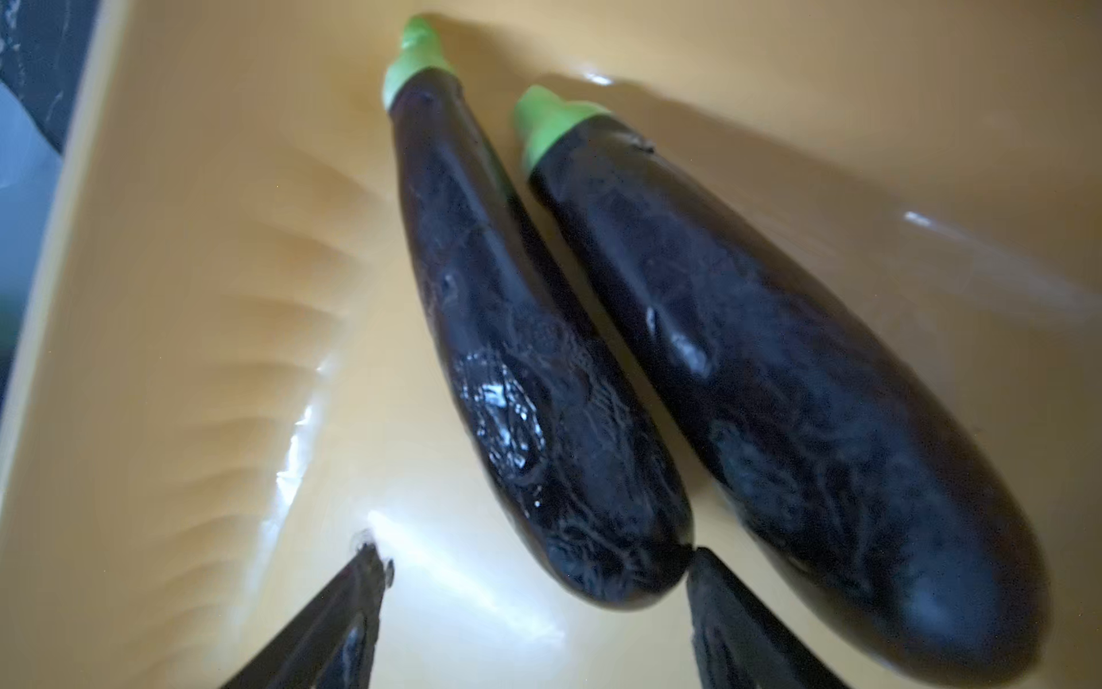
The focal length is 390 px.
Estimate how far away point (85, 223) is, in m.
0.077
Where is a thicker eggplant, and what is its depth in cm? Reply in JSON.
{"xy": [804, 387], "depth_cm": 6.8}
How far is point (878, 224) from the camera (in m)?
0.094
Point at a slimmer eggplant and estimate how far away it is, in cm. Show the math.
Position in the image: (525, 359)
Opposite edges: (392, 126), (653, 601)
Apparent size = √((653 - 392)² + (601 - 126)²) = 542 px
Actual size ≈ 11.7 cm
Distance from the camera = focal length × actual size / apparent size = 390 × 11.7 / 542 = 8.4 cm
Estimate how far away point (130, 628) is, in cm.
13.5
